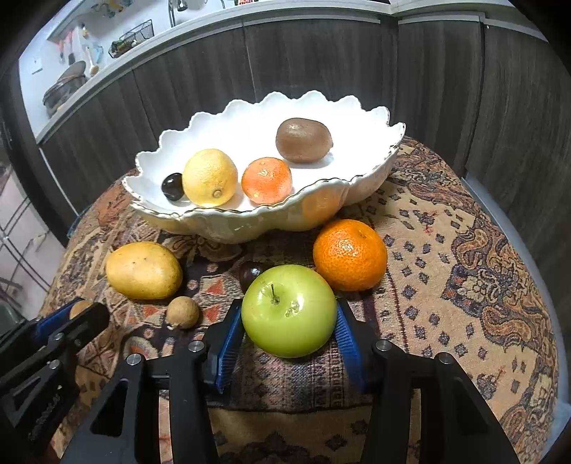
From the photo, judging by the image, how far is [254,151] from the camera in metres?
0.280

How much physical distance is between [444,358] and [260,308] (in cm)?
8.4

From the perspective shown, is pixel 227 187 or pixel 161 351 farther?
pixel 227 187

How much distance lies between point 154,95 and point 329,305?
0.823 metres

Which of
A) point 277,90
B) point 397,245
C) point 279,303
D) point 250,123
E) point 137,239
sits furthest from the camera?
point 277,90

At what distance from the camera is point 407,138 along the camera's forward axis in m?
0.288

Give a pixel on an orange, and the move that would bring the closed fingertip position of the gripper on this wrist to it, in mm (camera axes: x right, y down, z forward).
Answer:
(350, 253), offset (32, -32, -12)

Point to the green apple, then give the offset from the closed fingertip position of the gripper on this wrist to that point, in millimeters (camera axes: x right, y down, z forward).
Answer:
[288, 310], offset (-2, -8, -35)

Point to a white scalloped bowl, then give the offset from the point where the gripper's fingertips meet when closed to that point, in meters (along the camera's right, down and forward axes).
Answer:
(228,221), offset (-0.033, -0.050, -0.016)

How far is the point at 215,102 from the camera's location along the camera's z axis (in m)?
0.564

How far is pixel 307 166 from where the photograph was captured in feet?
0.775

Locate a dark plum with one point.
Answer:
[250,273]

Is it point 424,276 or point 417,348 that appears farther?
point 424,276

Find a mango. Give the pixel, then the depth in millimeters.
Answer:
[143, 270], 136 millimeters

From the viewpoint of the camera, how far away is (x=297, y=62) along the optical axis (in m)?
0.476

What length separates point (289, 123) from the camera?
0.213m

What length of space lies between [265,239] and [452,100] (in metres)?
0.460

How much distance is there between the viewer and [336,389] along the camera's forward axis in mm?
100

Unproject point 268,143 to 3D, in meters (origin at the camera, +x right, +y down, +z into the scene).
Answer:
(-0.029, -0.144, 0.286)

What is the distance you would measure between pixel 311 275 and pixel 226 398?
88 mm

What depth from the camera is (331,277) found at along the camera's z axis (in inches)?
4.80

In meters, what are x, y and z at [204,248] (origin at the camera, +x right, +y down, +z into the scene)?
(-0.073, 0.002, 0.180)
